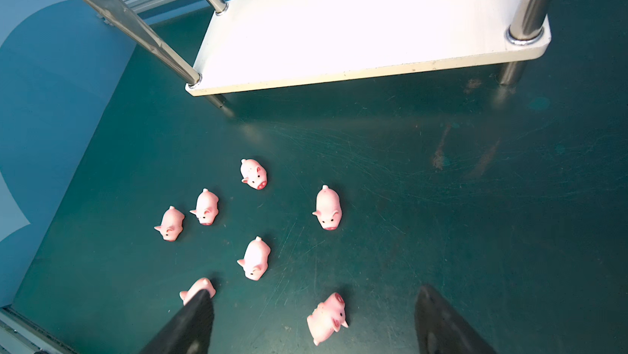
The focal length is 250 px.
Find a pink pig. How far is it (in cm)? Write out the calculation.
Pixel: (326, 319)
Endpoints: (309, 328), (344, 307)
Apparent size = √((344 - 309)² + (328 - 307)²) = 41 px
Physical size ≈ 4.3 cm
Depth = focal length · physical size / apparent size = 250 · 4.3 / 41 = 26.2 cm
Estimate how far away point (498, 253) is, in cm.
25.1
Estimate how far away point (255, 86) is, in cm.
39.9
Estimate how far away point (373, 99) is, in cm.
37.1
